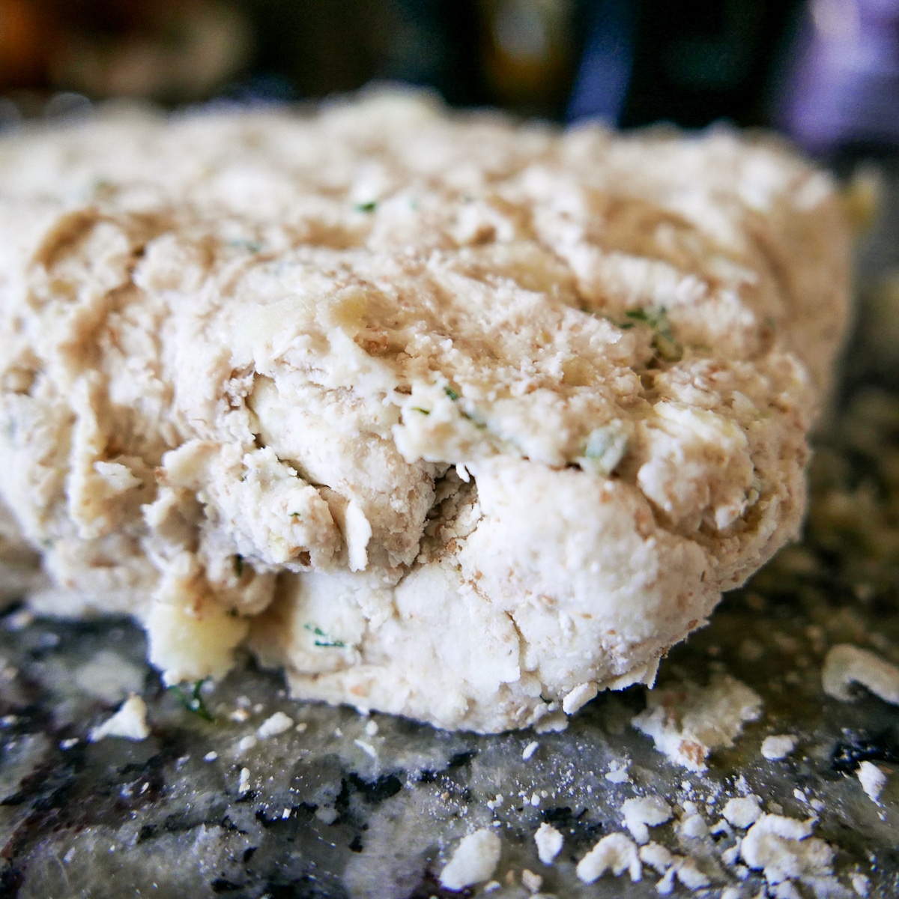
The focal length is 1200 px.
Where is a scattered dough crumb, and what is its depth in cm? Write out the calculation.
Position in the image: (697, 718)
Edge pixels: (641, 732), (760, 698)
Span in the image = sqrt((760 - 641)^2 + (732 - 698)^2) = 124 px
Actual span: about 1.7 cm
Distance = focal length * actual span / span in the image = 1200 * 1.7 / 124 = 16.5 cm
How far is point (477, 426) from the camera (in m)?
0.147
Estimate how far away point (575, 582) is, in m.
0.147
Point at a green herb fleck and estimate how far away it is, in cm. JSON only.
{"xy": [604, 449], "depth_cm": 14.6}
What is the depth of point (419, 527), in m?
0.158
